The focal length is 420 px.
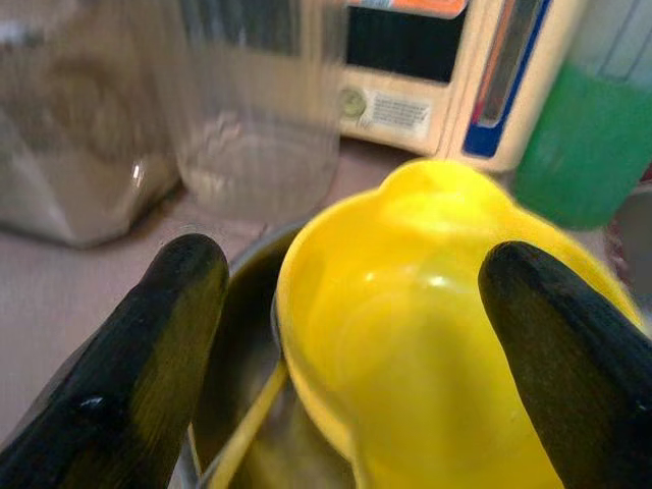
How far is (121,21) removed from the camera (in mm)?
155

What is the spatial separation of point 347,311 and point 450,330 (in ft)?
0.14

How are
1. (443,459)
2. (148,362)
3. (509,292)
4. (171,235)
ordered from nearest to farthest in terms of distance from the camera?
(148,362) < (509,292) < (443,459) < (171,235)

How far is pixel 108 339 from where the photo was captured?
6.3 centimetres

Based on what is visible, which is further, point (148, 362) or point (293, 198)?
point (293, 198)

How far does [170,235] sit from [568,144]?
207 millimetres

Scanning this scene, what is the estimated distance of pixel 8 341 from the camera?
0.571 feet

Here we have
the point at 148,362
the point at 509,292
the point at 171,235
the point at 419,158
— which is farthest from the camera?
the point at 419,158

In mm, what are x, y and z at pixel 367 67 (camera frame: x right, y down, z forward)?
(21, -89, 211)

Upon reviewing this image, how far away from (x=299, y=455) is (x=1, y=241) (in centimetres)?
19.5

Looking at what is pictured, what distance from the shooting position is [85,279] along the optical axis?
7.79 inches

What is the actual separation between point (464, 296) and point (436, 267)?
1.7 centimetres

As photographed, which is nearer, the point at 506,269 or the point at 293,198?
the point at 506,269

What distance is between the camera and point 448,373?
0.16m

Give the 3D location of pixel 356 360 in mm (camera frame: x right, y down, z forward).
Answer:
(11, 46, 159)

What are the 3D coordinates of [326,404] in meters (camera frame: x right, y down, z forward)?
(0.000, 0.041, 0.102)

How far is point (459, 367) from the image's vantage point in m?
0.16

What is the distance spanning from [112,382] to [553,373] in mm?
72

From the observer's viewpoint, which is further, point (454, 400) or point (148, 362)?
point (454, 400)

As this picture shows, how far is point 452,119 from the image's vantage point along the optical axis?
213 mm

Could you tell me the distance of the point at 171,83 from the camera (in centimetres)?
17.9

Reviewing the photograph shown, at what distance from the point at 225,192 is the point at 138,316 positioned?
15.4 centimetres

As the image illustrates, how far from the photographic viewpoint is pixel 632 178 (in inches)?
7.90
